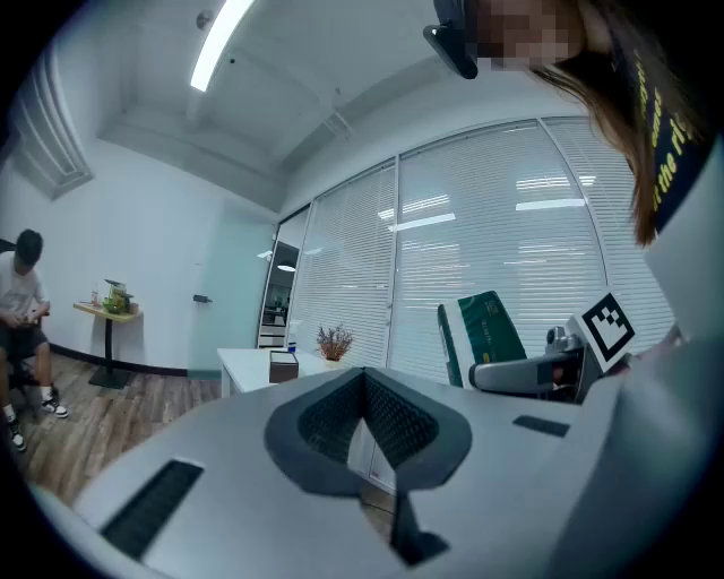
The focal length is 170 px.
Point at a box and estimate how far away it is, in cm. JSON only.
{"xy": [283, 366], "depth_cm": 65.9}
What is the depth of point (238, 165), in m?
1.95
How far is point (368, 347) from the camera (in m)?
1.02
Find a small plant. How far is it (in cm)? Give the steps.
Location: (334, 338)
Edge pixels: (319, 345), (352, 341)
Size in the image = sqrt((352 - 319)**2 + (345 - 341)**2) = 33 px
Actual size ~ 18.3 cm
Distance = focal length * actual size / size in the image = 170 * 18.3 / 33 = 94.3 cm
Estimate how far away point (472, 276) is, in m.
0.75
